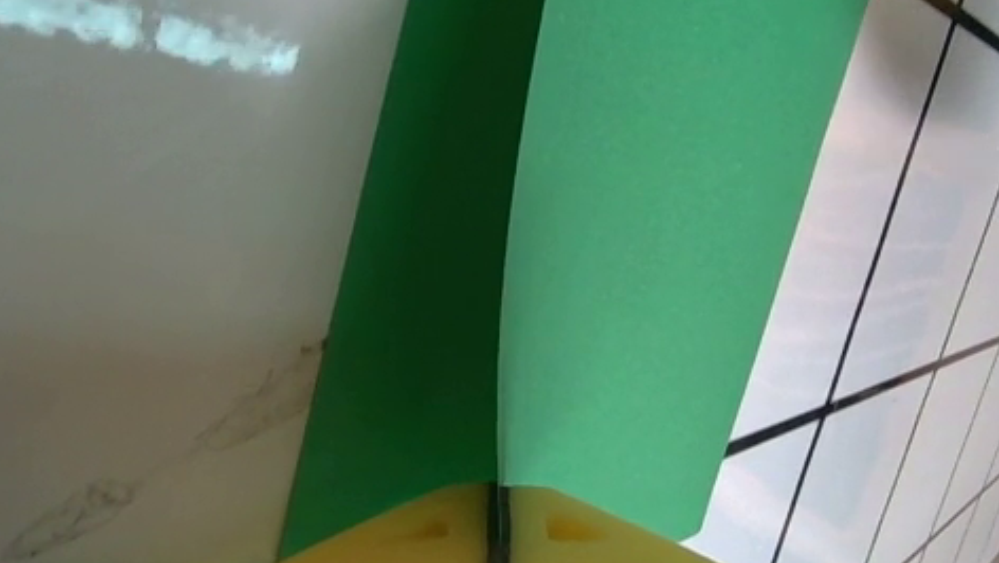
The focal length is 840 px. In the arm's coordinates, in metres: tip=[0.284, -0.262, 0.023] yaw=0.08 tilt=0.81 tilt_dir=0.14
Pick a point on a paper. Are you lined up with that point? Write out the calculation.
Paper: at (703, 92)
Going straight down, the gripper lands at: (428, 477)
Error right in the image ≈ 0.051 m
Error up in the image ≈ 0.038 m
Image right, in the arm's axes = (cos(yaw), sin(yaw)) = (cos(0.08), sin(0.08)) = (0.997, 0.080)
Image up, in the arm's axes = (-sin(yaw), cos(yaw)) = (-0.080, 0.997)
Move = error right × image right + error up × image up = 0.051 × (0.997, 0.080) + 0.038 × (-0.080, 0.997) = (0.048, 0.042) m
Target = tip + move = (0.284, -0.262) + (0.048, 0.042) = (0.332, -0.220) m
Distance to move = √(0.048² + 0.042²) = 0.064 m
Lined up (within 0.02 m)? 0.064 ≥ 0.02, so no
